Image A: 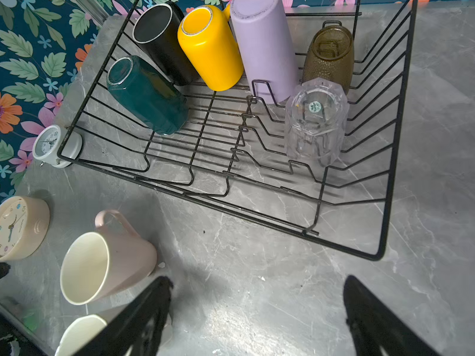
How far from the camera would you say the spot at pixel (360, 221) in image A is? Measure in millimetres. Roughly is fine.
268 millimeters.

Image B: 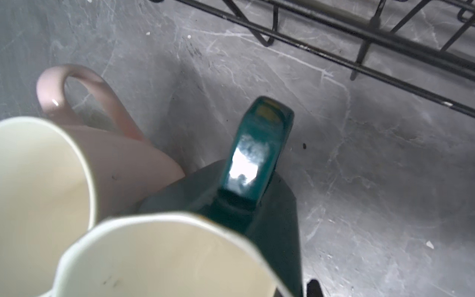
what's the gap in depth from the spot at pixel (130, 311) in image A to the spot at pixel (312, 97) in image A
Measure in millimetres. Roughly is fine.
141 millimeters.

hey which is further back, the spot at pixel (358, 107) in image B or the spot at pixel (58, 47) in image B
The spot at pixel (58, 47) in image B.

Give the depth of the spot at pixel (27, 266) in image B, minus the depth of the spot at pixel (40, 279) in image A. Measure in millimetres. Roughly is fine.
-291 millimeters.

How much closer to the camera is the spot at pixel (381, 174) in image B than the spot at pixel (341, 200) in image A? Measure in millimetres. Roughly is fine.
106 millimeters.

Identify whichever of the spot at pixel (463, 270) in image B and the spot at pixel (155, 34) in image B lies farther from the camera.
The spot at pixel (155, 34) in image B.

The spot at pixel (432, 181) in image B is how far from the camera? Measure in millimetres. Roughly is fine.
163 millimeters.

